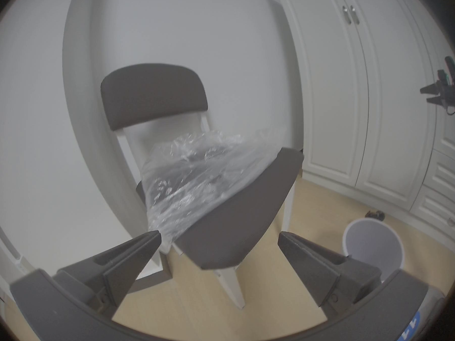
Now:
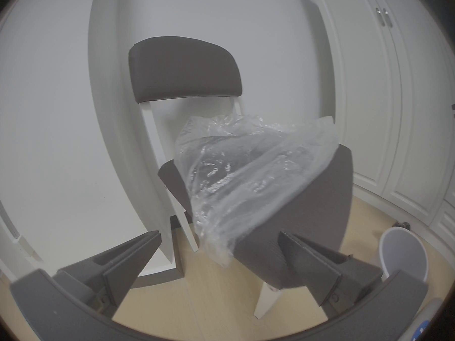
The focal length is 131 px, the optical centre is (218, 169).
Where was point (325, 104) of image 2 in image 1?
[295, 104]
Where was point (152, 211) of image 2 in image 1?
[137, 222]
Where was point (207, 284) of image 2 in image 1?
[193, 282]
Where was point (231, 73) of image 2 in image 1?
[195, 91]
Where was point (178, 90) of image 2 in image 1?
[147, 116]
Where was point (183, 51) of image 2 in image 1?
[148, 78]
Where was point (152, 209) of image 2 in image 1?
[136, 220]
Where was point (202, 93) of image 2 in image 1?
[169, 115]
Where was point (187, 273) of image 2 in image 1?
[174, 274]
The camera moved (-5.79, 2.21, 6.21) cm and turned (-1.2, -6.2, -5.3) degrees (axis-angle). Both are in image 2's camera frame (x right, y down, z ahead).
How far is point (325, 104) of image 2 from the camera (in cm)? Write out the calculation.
Match in image 1: (295, 104)
Lens distortion: too large to triangulate
Estimated depth ~ 83.0 cm
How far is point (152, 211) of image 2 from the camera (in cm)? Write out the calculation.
Match in image 1: (137, 222)
Lens distortion: too large to triangulate
Estimated depth ~ 41.4 cm
